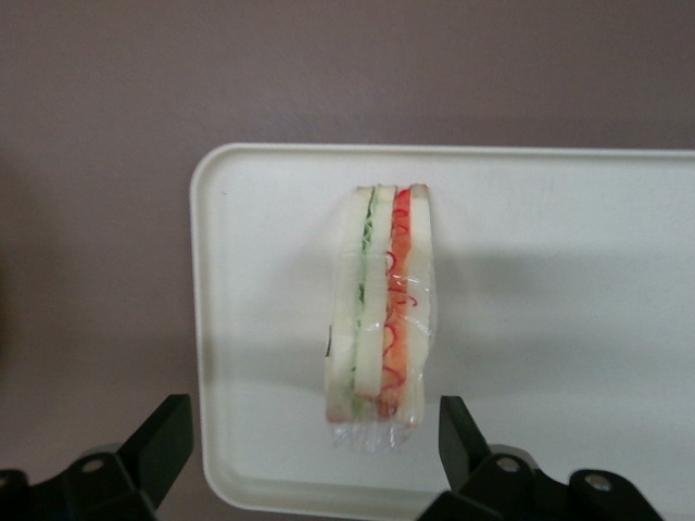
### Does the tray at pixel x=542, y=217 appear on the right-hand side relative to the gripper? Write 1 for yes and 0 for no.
1

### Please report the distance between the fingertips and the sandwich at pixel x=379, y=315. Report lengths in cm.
6.1 centimetres.

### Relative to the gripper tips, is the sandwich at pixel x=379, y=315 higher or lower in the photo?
Higher.

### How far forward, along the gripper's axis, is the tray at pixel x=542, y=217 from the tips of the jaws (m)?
0.119 metres.

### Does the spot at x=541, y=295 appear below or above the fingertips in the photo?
Above.

